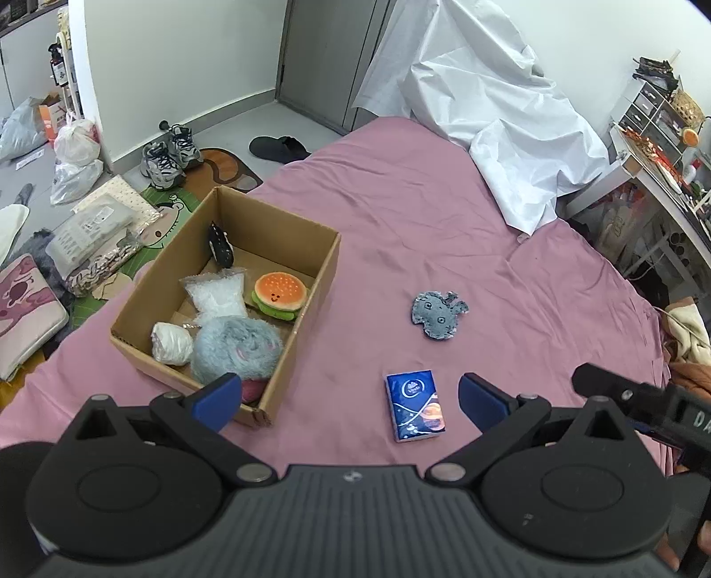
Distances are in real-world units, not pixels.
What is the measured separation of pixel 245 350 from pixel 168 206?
961mm

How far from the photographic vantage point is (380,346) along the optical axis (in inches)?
14.83

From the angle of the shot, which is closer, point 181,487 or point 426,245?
point 181,487

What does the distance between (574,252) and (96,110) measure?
1.490 metres

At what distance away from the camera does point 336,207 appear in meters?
0.474

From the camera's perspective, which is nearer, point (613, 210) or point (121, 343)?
point (121, 343)

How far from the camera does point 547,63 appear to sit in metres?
0.688

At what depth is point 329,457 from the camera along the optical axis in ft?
0.991

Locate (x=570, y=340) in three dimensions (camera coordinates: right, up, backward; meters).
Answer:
(0.336, -0.068, -0.423)

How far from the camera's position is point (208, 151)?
1.169 m

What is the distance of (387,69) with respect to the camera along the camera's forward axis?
709mm

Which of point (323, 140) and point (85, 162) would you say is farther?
point (323, 140)

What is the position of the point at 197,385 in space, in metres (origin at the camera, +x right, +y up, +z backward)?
(-0.116, -0.067, -0.225)

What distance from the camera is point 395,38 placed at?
0.637 metres

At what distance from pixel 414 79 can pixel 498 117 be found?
227 millimetres

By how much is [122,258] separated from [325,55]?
1.162 meters

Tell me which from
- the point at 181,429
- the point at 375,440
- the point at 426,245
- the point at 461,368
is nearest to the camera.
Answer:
the point at 181,429

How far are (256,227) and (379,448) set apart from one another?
277mm

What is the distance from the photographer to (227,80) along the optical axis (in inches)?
46.05

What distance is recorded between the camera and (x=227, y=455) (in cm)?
6.4

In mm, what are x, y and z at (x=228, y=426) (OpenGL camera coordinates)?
(-123, -130, -298)

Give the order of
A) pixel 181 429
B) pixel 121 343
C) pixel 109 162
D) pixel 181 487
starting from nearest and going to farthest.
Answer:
pixel 181 487
pixel 181 429
pixel 121 343
pixel 109 162

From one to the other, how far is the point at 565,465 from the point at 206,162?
4.451 ft
